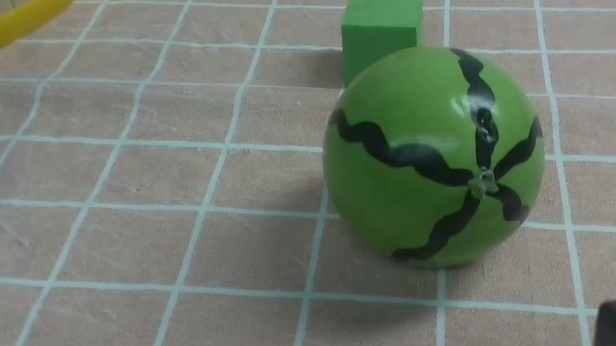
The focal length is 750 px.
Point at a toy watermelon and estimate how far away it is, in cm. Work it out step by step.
Pixel: (433, 134)
Opposite edges: (332, 113), (535, 198)
Apparent span = sqrt((535 - 332)**2 + (198 - 113)**2) = 220 px
Real span ~ 7.4 cm
Distance from the camera = focal length * real span / apparent span = 750 * 7.4 / 220 = 25.2 cm
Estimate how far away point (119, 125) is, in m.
0.36
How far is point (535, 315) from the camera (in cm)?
26.8
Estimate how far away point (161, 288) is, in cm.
28.6
